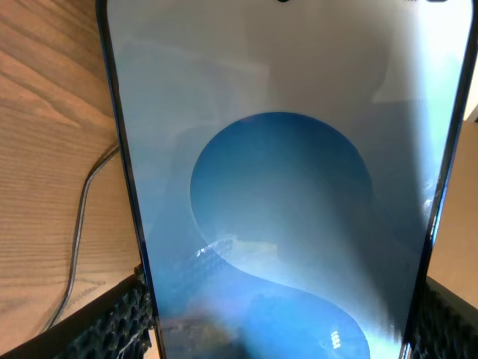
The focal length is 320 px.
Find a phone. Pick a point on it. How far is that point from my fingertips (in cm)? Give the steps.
Where the fingertips would meet: at (279, 294), depth ≈ 9.5 cm
Phone: at (291, 99), depth ≈ 7.0 cm
Ahead = object depth - fingertip depth = 7.0 - 9.5 = -2.5 cm
Right of the fingertips ≈ 0.3 cm
Down from the fingertips ≈ -5.1 cm
Distance = √(ahead² + right² + down²) = √((-2.5)² + 0.3² + (-5.1)²) = 5.7 cm
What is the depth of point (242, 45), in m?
0.067
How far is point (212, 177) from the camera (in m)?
0.077
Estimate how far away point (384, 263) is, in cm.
8.2
